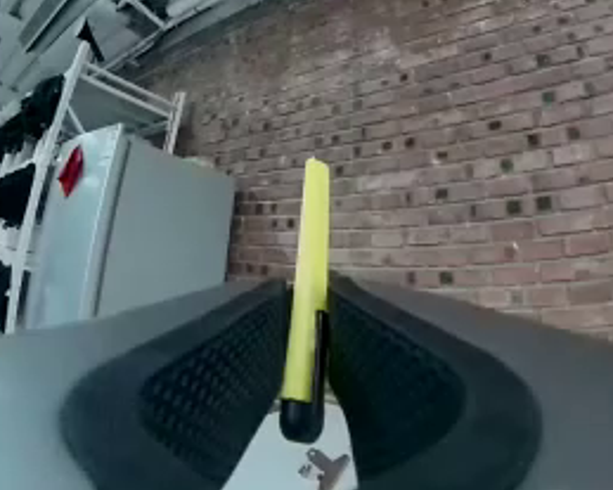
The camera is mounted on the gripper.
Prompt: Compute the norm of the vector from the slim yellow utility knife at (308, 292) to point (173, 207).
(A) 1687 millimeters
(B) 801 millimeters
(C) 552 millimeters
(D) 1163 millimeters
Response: D

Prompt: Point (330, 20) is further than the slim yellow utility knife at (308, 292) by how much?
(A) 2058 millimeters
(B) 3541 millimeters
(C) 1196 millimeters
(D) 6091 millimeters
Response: C

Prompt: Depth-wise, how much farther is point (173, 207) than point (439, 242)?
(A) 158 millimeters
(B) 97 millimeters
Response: A

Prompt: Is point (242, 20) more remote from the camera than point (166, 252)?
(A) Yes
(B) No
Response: A

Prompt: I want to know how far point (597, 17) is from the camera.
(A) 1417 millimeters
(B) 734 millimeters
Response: B

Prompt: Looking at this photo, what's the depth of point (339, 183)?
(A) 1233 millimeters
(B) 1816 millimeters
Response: A

